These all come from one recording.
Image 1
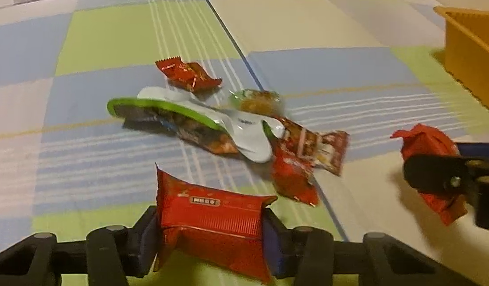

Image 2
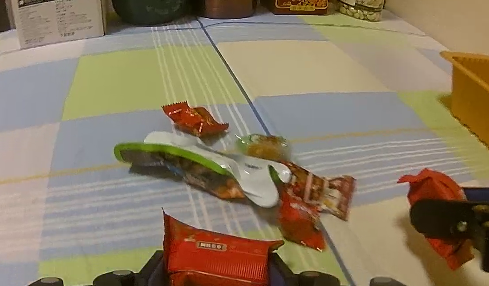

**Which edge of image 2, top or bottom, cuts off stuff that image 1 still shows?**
bottom

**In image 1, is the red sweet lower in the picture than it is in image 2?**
no

